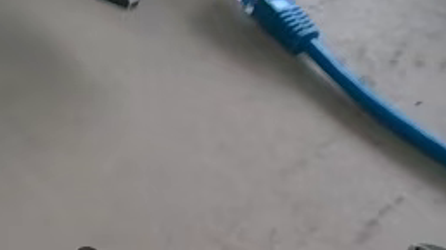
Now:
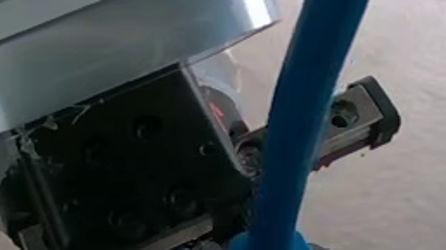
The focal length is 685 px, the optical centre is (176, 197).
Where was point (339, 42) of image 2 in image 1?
on the gripper
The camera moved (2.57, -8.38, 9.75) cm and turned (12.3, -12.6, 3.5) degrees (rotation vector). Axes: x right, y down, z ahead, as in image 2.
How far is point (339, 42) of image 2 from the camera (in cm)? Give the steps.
Same point in image 1: it moves with the camera, so can't triangulate
Depth by eye: about 6.5 cm
